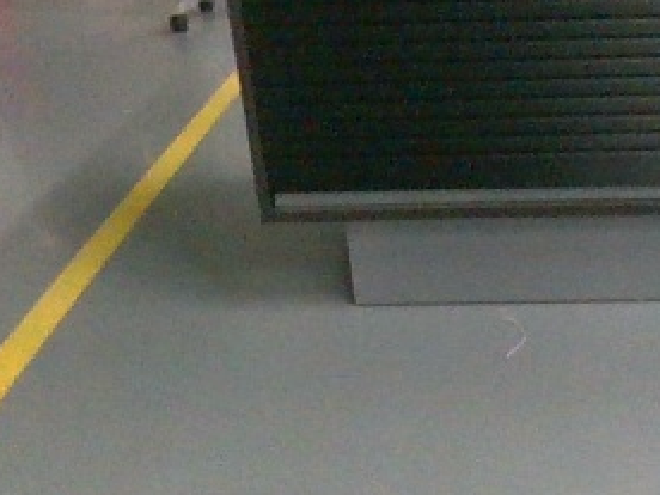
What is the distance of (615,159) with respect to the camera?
110.9 cm

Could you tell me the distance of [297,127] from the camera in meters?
1.167

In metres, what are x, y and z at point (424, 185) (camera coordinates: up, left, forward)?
(0.075, -0.117, 1.167)

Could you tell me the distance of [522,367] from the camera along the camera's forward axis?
1.143m

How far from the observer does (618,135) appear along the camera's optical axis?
1.099 metres

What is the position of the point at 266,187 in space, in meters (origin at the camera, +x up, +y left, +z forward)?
(0.071, 0.071, 1.206)

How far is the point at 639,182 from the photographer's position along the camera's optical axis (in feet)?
3.669

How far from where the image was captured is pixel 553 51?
1076 millimetres

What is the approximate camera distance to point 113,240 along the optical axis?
1597 mm

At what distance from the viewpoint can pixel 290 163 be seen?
3.895 feet

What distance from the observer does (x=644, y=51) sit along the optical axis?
1059 mm
